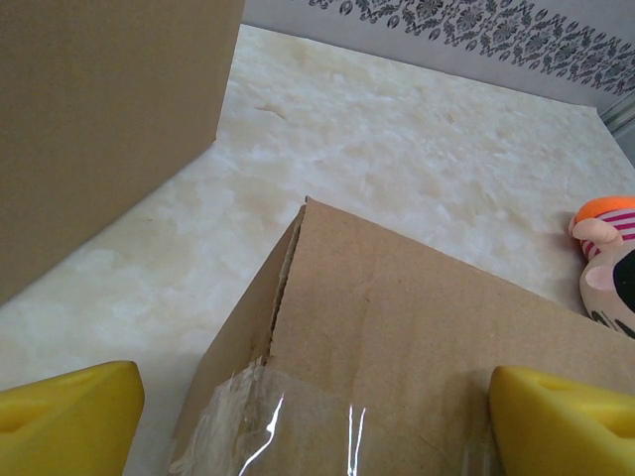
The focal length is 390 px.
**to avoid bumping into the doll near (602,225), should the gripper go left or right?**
left

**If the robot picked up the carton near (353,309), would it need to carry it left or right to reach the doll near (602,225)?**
right

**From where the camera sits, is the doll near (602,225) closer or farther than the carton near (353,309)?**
farther

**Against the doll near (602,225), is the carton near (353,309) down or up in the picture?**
down

